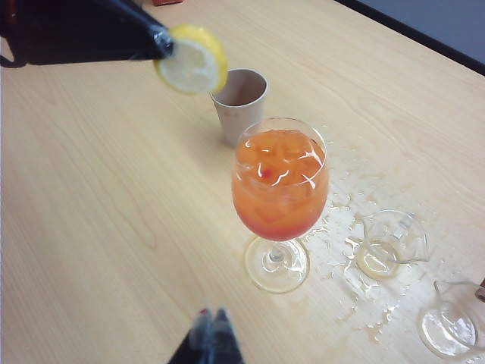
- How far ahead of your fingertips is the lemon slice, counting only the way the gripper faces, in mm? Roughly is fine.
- 145 millimeters.
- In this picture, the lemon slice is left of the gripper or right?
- Left.
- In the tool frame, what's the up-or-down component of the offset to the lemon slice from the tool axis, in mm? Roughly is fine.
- Up by 32 millimeters.
